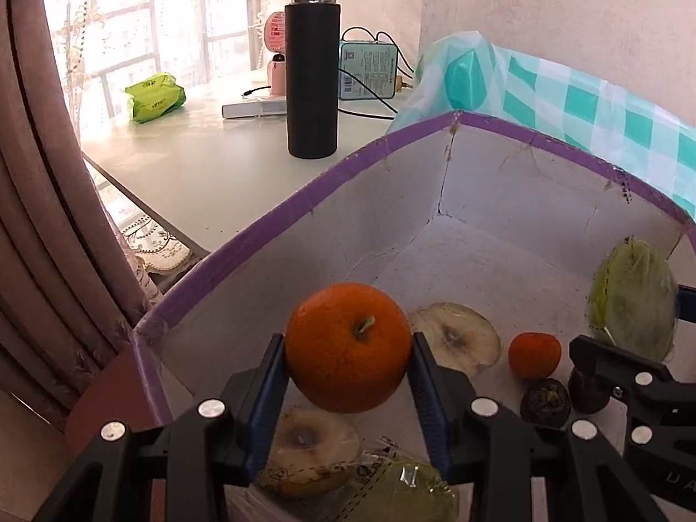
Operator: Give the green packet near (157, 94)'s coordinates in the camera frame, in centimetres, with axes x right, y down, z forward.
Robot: (-40.6, -34.7, 58.3)
